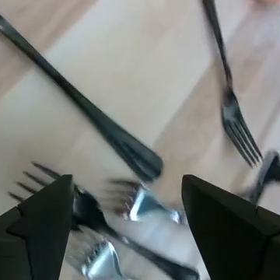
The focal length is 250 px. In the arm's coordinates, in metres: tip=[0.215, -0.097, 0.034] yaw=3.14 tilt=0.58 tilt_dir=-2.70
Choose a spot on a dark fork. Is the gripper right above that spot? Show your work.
Dark fork: at (96, 117)
Where the gripper would land: (87, 169)
Gap right in the image ≈ 0.005 m
Gap up in the image ≈ 0.029 m
Image right, in the arm's axes = (cos(yaw), sin(yaw)) = (cos(3.14), sin(3.14)) = (-1.000, 0.002)
Image up, in the arm's axes = (-sin(yaw), cos(yaw)) = (-0.002, -1.000)
Move = gap right · image right + gap up · image up = 0.005 · (-1.000, 0.002) + 0.029 · (-0.002, -1.000) = (-0.005, -0.029) m
Goal = tip + move = (0.215, -0.097) + (-0.005, -0.029) = (0.210, -0.126) m
Distance to move = √((-0.005)² + (-0.029)²) = 0.029 m
Lined up (within 0.02 m)? 0.029 ≥ 0.02, so no
